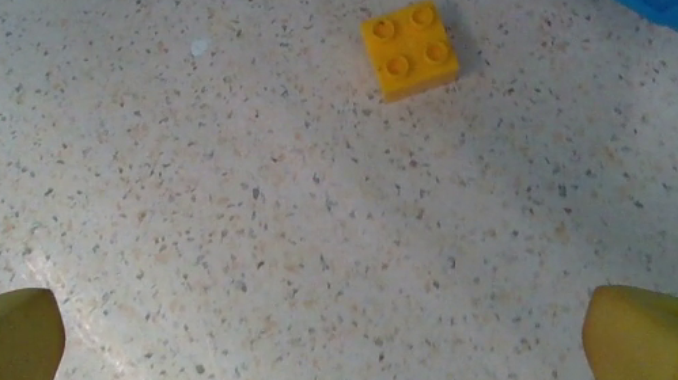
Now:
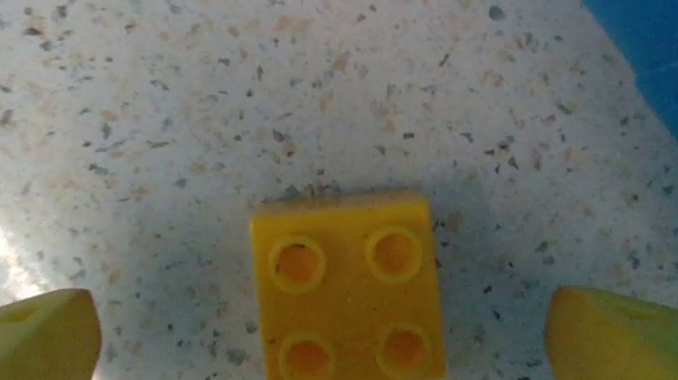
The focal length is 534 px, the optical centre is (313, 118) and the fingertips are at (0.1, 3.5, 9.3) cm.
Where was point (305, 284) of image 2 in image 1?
[387, 35]
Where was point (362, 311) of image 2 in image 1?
[413, 41]
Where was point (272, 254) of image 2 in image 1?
[370, 28]
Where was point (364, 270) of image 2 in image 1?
[411, 27]
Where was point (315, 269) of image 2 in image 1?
[390, 30]
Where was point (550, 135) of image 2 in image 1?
out of view
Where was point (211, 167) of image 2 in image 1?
[335, 30]
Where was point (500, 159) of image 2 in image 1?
out of view
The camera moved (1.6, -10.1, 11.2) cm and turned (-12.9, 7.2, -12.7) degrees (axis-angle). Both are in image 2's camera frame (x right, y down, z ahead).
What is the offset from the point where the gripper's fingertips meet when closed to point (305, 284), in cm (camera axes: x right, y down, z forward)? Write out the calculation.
Same point in image 1: (387, 35)
Lens distortion: small
With the camera's turn undone = (387, 35) rotated by (12.9, -7.2, 12.7) degrees = (353, -80)
Disparity in y = -80 - 284 = -364 px
Pixels from centre = -80 - 118 = -198 px
Depth = (focal length * move down - pixels from centre * move ahead) / disparity = (534 * (-10.1) - (-198) * 11.2) / (-364) = (-5393.4 - (-2217.6)) / (-364) = -3175.8 / (-364) = 8.7 cm
Right of the camera = (x - centre x) * depth / focal length = (305 - 313) * 8.7 / 534 = -0.1 cm
Down from the camera = (y - centre y) * depth / focal length = (284 - 118) * 8.7 / 534 = 2.7 cm
Offset = (right, down, depth) - fingertips = (-0.1, 2.7, 8.7) - (0.1, 3.5, 9.3) = (-0.2, -0.8, -0.6) cm
Between the fingers? yes
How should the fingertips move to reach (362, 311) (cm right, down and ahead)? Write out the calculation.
Same point in image 1: (413, 41)
Lens distortion: small
With the camera's turn undone = (413, 41) rotated by (12.9, -7.2, 12.7) degrees = (377, -67)
Disparity in y = -67 - 311 = -378 px
Pixels from centre = -67 - 118 = -185 px
Depth = (focal length * move down - pixels from centre * move ahead) / disparity = (534 * (-10.1) - (-185) * 11.2) / (-378) = (-5393.4 - (-2072)) / (-378) = -3321.4 / (-378) = 8.8 cm
Right of the camera = (x - centre x) * depth / focal length = (362 - 313) * 8.8 / 534 = 0.8 cm
Down from the camera = (y - centre y) * depth / focal length = (311 - 118) * 8.8 / 534 = 3.2 cm
Offset = (right, down, depth) - fingertips = (0.8, 3.2, 8.8) - (0.1, 3.5, 9.3) = (0.7, -0.3, -0.5) cm
Between the fingers? yes
